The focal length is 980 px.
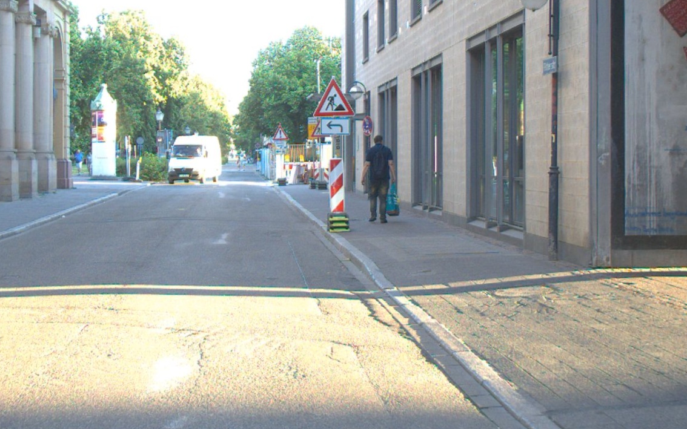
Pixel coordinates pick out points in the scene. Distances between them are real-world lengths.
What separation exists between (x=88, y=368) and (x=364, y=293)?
508cm

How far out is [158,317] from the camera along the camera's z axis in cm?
939

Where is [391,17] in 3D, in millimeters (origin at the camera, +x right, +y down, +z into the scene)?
(1366, -5374, 27989)

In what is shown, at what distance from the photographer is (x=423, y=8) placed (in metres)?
22.9

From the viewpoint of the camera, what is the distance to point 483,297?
10.8 m

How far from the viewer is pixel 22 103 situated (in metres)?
31.7

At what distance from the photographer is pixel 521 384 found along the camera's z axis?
270 inches

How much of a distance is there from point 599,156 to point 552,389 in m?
6.03

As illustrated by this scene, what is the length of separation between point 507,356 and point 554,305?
2295mm

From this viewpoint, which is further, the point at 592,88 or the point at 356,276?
the point at 356,276

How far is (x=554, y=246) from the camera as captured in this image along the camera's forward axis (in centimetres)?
1320

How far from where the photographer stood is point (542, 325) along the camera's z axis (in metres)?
8.84

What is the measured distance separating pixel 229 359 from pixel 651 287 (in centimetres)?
527

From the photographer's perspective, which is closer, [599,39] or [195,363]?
[195,363]

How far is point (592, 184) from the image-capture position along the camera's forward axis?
40.2ft

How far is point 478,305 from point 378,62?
21.0 m

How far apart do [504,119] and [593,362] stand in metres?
9.45

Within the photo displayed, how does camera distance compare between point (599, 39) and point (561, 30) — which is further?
point (561, 30)

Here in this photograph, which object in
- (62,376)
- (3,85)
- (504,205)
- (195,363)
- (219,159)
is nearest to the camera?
(62,376)

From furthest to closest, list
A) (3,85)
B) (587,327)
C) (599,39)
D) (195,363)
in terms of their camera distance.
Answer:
(3,85), (599,39), (587,327), (195,363)

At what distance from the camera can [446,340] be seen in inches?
338

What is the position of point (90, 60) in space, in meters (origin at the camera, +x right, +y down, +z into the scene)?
(-19.88, -11.51, 75.34)

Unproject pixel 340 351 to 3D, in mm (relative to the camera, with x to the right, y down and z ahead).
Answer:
(-25, 1059, 8036)
